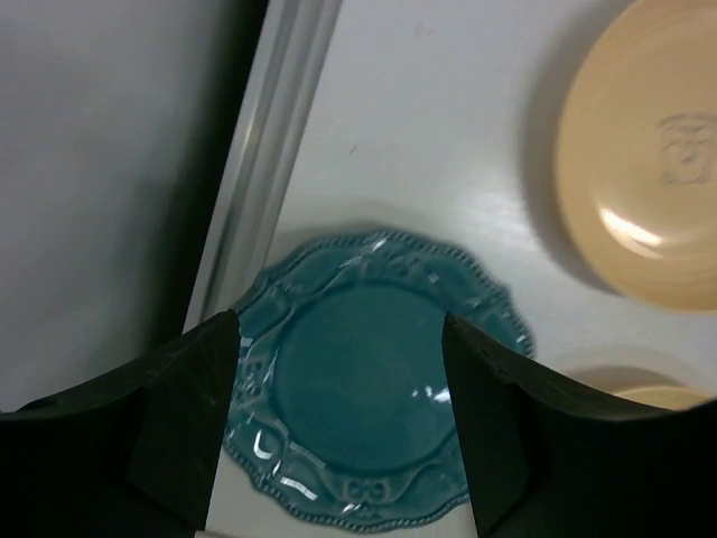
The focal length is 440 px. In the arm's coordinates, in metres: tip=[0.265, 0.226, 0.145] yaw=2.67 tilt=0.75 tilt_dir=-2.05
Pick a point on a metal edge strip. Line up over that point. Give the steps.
Metal edge strip: pixel (292, 47)
Going straight down, the gripper lands at: (348, 276)
Error right in the picture ≈ -0.033 m
Error up in the picture ≈ 0.139 m
Picture right, in the arm's axes = (cos(yaw), sin(yaw)) = (cos(2.67), sin(2.67)) = (-0.891, 0.454)
Picture up, in the arm's axes = (-sin(yaw), cos(yaw)) = (-0.454, -0.891)
Move = error right × picture right + error up × picture up = -0.033 × (-0.891, 0.454) + 0.139 × (-0.454, -0.891) = (-0.034, -0.139) m
New position = tip + move = (0.265, 0.226) + (-0.034, -0.139) = (0.231, 0.087) m
Length of the move = √((-0.034)² + (-0.139)²) = 0.143 m
Lined up already (within 0.02 m)? 0.143 ≥ 0.02, so no
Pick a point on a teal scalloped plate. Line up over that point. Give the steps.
Teal scalloped plate: pixel (342, 426)
Going straight down, the gripper lands at: (348, 276)
Error right in the picture ≈ -0.006 m
Error up in the picture ≈ -0.104 m
Picture right, in the arm's axes = (cos(yaw), sin(yaw)) = (cos(2.67), sin(2.67)) = (-0.891, 0.454)
Picture up, in the arm's axes = (-sin(yaw), cos(yaw)) = (-0.454, -0.891)
Move = error right × picture right + error up × picture up = -0.006 × (-0.891, 0.454) + (-0.104) × (-0.454, -0.891) = (0.053, 0.090) m
New position = tip + move = (0.265, 0.226) + (0.053, 0.090) = (0.318, 0.316) m
Length of the move = √(0.053² + 0.090²) = 0.104 m
Lined up already (within 0.02 m)? 0.104 ≥ 0.02, so no
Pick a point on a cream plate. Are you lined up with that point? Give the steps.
Cream plate: pixel (635, 167)
Going straight down, the gripper lands at: (348, 276)
Error right in the picture ≈ 0.176 m
Error up in the picture ≈ 0.065 m
Picture right, in the arm's axes = (cos(yaw), sin(yaw)) = (cos(2.67), sin(2.67)) = (-0.891, 0.454)
Picture up, in the arm's axes = (-sin(yaw), cos(yaw)) = (-0.454, -0.891)
Move = error right × picture right + error up × picture up = 0.176 × (-0.891, 0.454) + 0.065 × (-0.454, -0.891) = (-0.186, 0.022) m
New position = tip + move = (0.265, 0.226) + (-0.186, 0.022) = (0.079, 0.248) m
Length of the move = √((-0.186)² + 0.022²) = 0.187 m
Lined up (within 0.02 m)? 0.187 ≥ 0.02, so no
